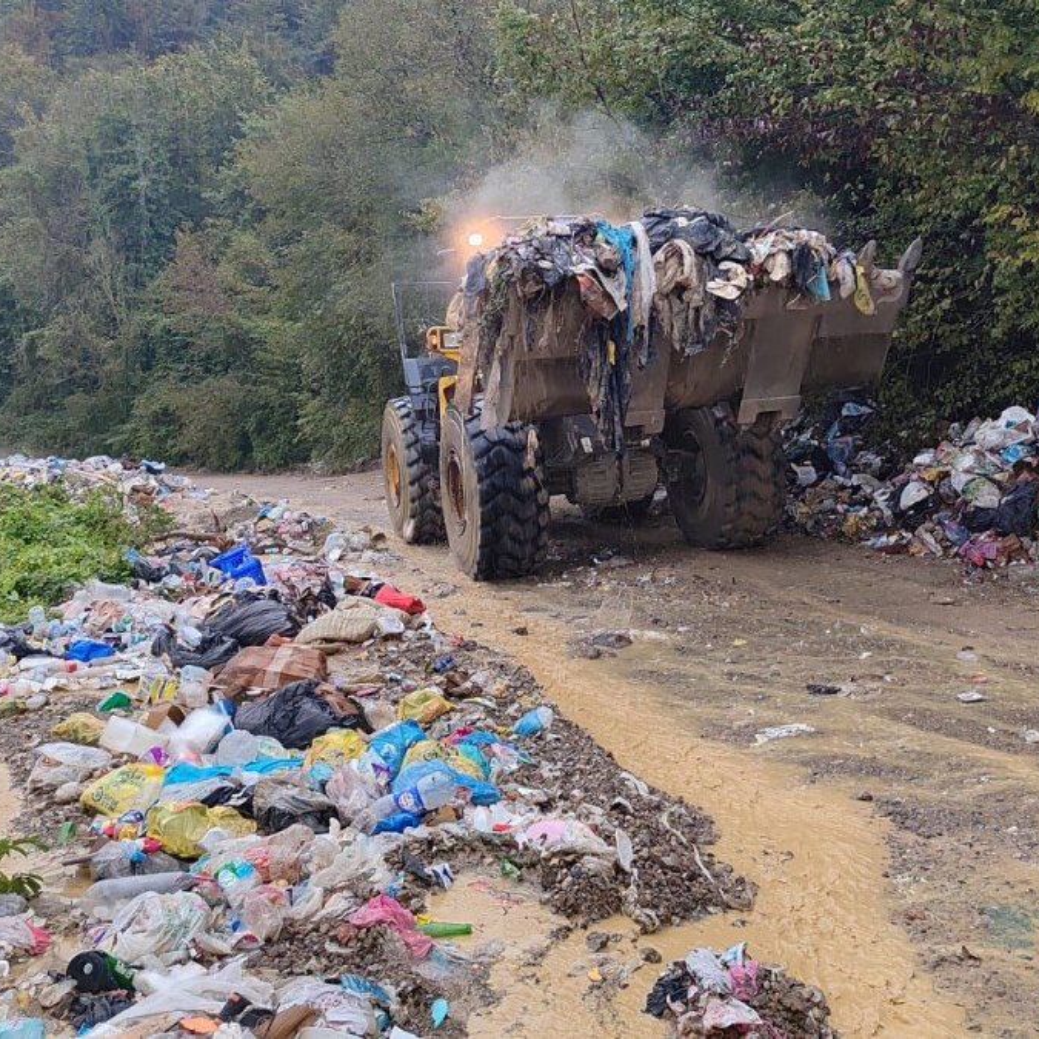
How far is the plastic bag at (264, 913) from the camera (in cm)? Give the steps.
Edge pixels: (264, 884), (264, 942)
True size ≈ 18.6 cm
Apparent size = 942 - 884 = 58 px
Focal length ≈ 1340 px
Depth = focal length × true size / apparent size = 1340 × 18.6 / 58 = 429.7 cm
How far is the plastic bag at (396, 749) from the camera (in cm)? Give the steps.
Edge pixels: (413, 720), (375, 769)
True size ≈ 27.9 cm
Apparent size = √((413 - 375)² + (769 - 720)²) = 62 px
Depth = focal length × true size / apparent size = 1340 × 27.9 / 62 = 603.0 cm
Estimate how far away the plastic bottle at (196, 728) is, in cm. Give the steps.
Edge pixels: (220, 710), (176, 756)
True size ≈ 29.8 cm
Apparent size = √((220 - 176)² + (756 - 710)²) = 64 px
Depth = focal length × true size / apparent size = 1340 × 29.8 / 64 = 623.9 cm
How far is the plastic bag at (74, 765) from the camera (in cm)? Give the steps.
Edge pixels: (31, 766), (111, 763)
True size ≈ 36.0 cm
Apparent size = √((111 - 31)² + (766 - 763)²) = 80 px
Depth = focal length × true size / apparent size = 1340 × 36.0 / 80 = 603.0 cm
